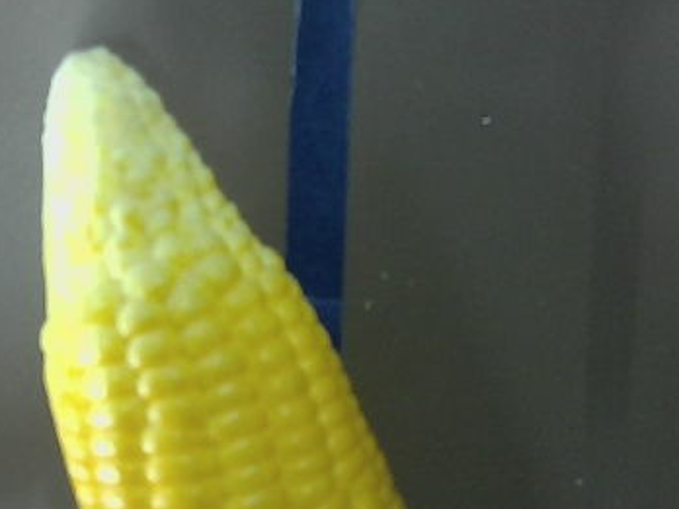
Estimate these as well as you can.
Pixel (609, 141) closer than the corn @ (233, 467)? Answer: no
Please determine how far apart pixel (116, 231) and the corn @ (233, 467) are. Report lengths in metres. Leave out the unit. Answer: 0.036
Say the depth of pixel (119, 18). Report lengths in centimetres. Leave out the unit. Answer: 15.1
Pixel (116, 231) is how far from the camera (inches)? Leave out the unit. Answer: 4.9
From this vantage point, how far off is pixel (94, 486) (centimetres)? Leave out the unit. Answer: 12.7
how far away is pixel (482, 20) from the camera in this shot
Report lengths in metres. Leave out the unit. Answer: 0.155
